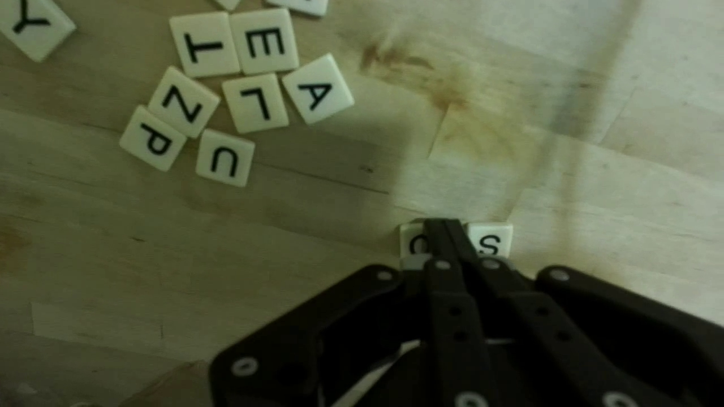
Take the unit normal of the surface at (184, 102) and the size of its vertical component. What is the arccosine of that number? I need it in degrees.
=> 1
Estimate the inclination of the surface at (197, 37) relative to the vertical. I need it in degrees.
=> 88
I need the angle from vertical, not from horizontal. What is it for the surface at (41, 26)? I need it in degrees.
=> 87
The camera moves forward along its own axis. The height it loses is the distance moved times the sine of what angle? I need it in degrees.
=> 60
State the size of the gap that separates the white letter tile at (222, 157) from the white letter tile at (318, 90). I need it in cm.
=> 2.2
